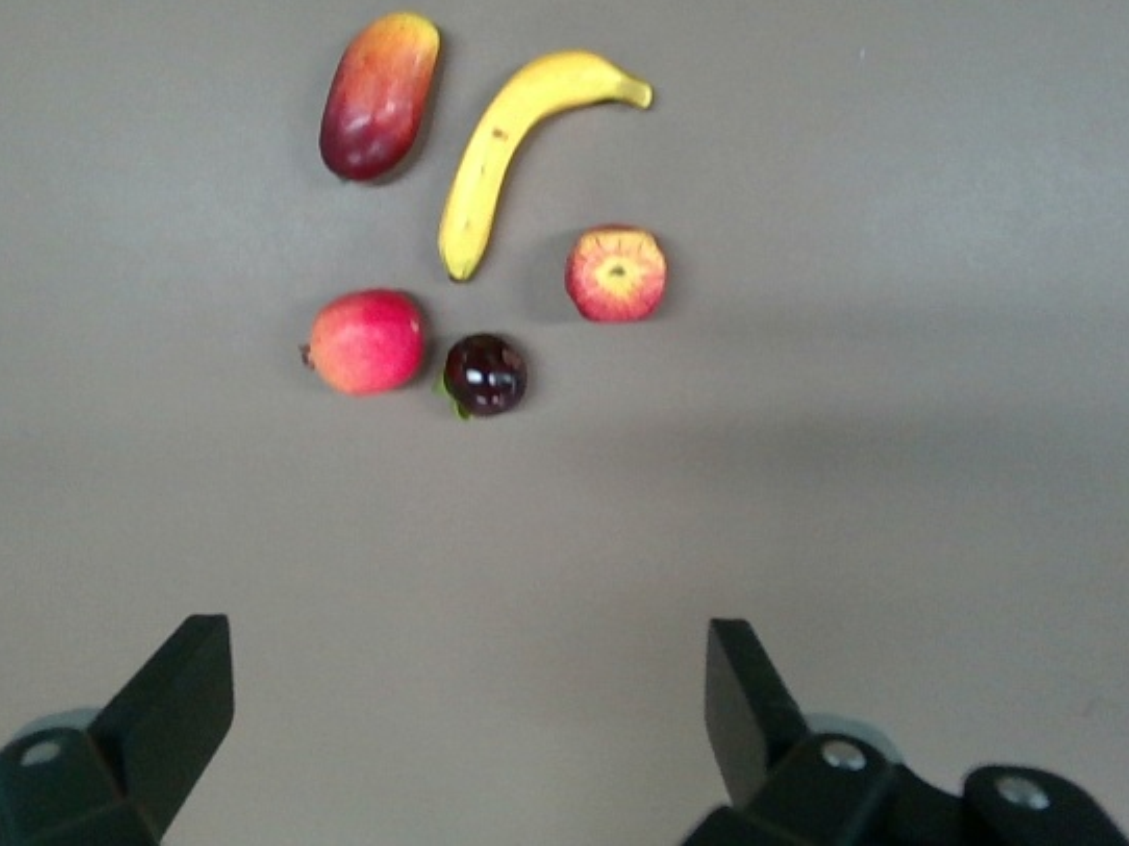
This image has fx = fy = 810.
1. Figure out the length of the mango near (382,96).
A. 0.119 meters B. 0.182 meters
A
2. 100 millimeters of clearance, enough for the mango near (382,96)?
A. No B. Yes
B
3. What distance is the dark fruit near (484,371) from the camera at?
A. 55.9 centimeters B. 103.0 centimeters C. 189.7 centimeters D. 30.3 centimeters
A
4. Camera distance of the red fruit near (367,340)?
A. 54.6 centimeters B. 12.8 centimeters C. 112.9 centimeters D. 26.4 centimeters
A
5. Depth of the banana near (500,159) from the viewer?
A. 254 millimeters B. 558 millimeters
B
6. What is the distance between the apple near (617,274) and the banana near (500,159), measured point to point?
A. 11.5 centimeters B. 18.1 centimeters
A
